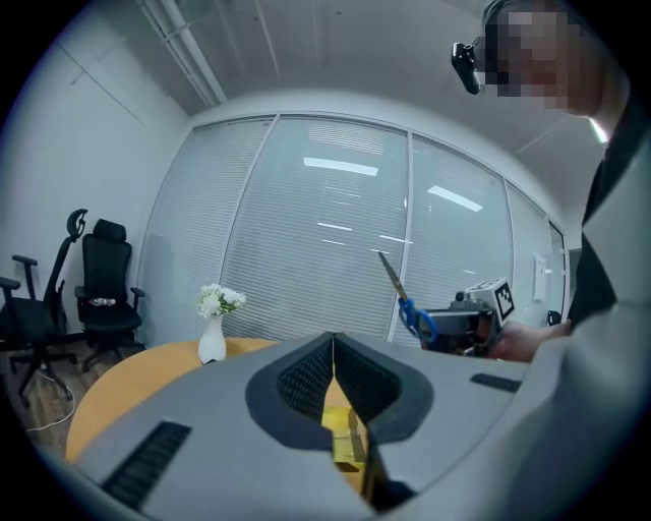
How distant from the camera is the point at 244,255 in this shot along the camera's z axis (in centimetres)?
88.7

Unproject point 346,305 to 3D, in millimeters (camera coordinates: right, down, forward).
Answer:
(112, 259, 838)

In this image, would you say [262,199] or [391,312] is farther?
[262,199]

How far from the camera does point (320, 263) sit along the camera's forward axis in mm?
869

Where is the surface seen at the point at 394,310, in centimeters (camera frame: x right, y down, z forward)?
(38.8, 29.4, 81.6)

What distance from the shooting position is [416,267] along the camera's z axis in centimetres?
84.2

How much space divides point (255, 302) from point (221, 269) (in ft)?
1.04

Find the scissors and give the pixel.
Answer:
[404,297]

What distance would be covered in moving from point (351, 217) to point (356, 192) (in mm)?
173

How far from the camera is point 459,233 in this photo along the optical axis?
85.7cm

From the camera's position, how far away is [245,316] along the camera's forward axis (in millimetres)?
847

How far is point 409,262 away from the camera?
0.85 meters

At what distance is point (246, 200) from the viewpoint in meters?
0.93

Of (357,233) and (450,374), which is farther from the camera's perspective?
(357,233)

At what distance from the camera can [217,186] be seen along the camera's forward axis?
3.103 ft

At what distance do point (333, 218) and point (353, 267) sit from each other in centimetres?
31.4

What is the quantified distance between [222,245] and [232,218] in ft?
0.63

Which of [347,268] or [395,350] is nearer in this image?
[395,350]
